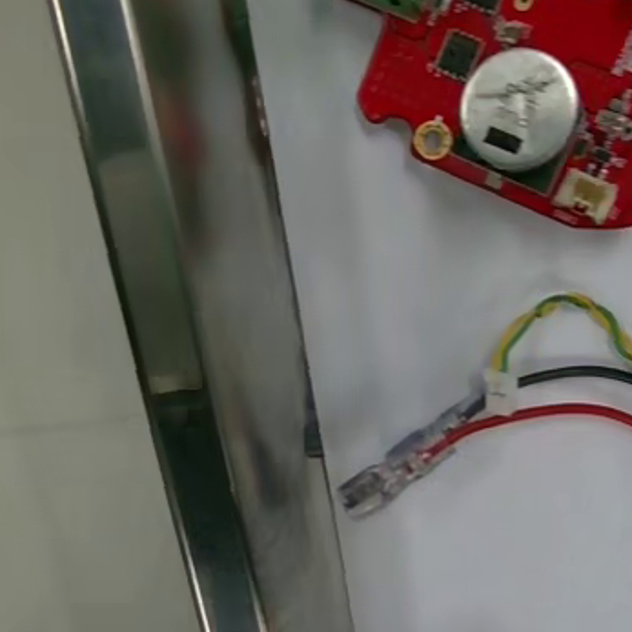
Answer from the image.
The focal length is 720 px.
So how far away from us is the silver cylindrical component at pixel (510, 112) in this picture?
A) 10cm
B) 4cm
A) 10cm

